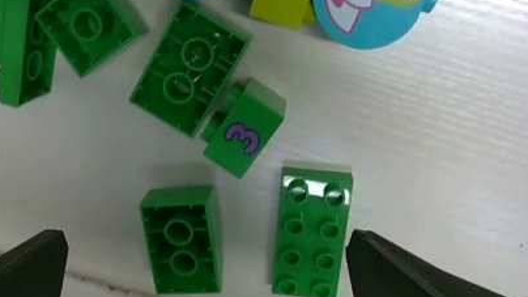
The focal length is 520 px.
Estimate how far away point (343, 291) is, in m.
0.25
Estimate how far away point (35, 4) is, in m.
0.20
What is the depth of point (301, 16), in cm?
18.4
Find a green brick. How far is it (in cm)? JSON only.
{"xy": [181, 220], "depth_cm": 23.2}
